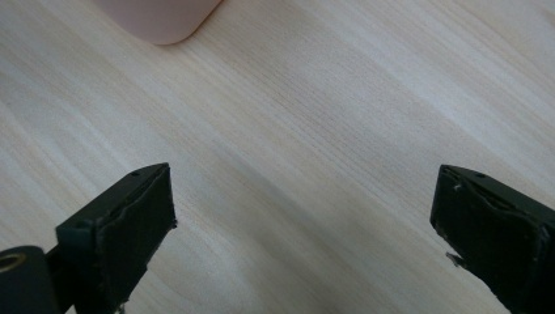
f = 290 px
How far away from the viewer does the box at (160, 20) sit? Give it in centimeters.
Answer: 12.5 centimeters.
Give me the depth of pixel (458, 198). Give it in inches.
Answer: 3.0 inches.
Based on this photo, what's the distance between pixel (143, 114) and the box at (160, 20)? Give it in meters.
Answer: 0.044 meters.
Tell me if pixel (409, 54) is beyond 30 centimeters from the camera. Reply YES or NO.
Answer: NO.
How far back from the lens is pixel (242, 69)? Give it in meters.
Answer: 0.138 meters.
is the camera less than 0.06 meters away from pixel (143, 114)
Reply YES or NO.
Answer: NO.
